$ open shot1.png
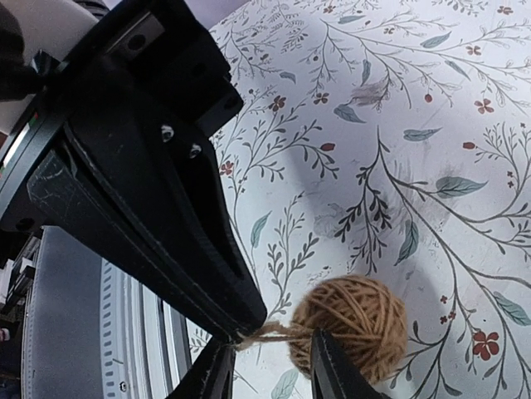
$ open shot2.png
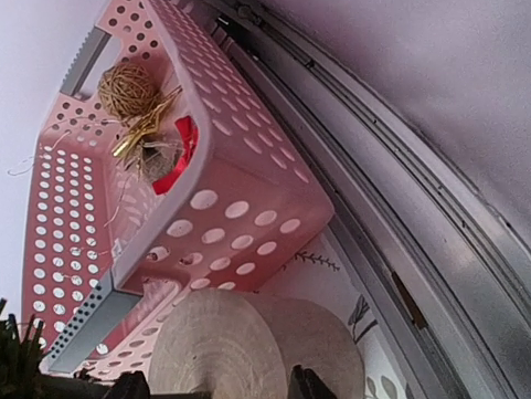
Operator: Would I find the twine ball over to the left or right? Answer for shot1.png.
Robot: Right.
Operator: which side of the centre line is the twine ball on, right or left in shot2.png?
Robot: Left.
